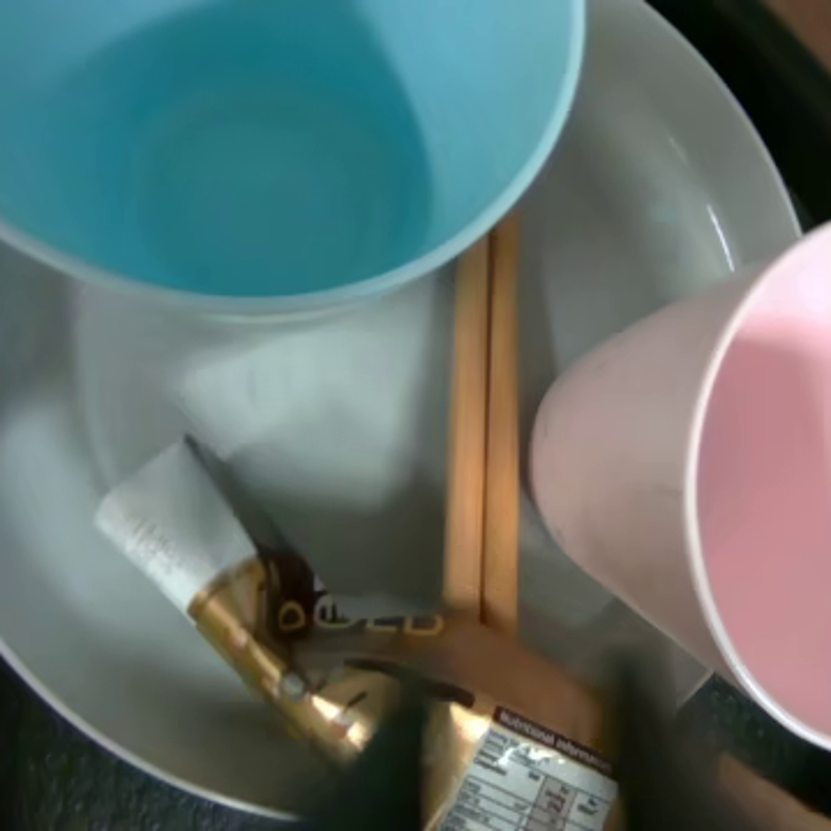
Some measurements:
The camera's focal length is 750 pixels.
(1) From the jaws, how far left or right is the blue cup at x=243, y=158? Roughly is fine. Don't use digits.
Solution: Left six centimetres
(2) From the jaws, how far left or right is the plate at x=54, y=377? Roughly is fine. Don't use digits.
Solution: Left nine centimetres
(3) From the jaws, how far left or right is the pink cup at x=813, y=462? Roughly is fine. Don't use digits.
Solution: Right six centimetres
